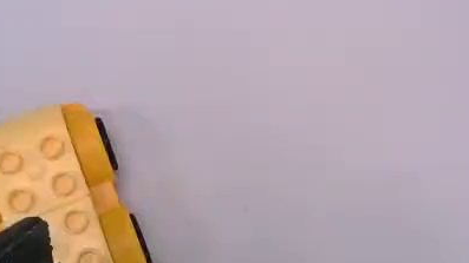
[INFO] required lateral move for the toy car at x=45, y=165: Left
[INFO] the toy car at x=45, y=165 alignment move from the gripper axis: 0.091 m left, then 0.041 m down
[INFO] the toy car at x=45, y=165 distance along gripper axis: 0.078 m
